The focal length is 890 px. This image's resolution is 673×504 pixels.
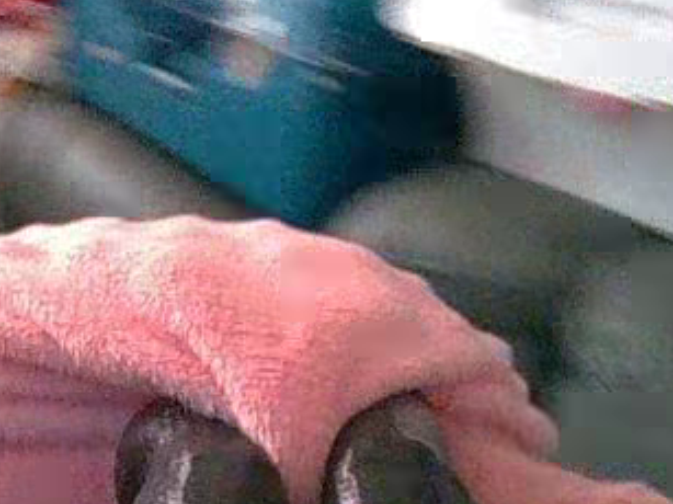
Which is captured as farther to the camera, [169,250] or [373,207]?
[373,207]

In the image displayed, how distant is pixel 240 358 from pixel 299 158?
0.790 meters

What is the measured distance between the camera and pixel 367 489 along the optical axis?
69mm

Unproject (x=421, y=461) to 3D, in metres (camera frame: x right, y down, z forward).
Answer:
(0.007, 0.017, 0.073)

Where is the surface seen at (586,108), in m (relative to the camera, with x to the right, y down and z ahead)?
(0.182, -0.104, 0.702)

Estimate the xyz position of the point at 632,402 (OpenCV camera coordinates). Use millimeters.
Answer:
(180, 94, 565)

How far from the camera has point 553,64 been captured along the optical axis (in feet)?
2.132

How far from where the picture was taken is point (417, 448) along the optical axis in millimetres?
75

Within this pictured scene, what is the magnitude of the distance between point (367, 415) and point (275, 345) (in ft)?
0.036

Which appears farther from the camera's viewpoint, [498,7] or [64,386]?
[498,7]

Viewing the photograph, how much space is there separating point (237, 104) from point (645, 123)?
406 millimetres

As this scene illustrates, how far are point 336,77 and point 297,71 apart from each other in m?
0.041

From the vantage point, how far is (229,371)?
8.1 centimetres

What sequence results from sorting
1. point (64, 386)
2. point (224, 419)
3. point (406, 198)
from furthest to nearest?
point (406, 198) > point (64, 386) > point (224, 419)

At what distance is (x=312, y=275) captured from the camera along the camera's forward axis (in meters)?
0.102

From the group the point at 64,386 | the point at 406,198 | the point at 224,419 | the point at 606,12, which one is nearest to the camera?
the point at 224,419

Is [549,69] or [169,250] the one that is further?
[549,69]

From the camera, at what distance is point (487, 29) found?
2.288ft

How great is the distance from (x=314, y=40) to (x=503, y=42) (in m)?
0.208

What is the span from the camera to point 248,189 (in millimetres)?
920

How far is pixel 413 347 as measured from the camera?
9.6cm

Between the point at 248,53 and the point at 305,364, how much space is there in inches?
32.95

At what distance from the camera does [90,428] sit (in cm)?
10.1
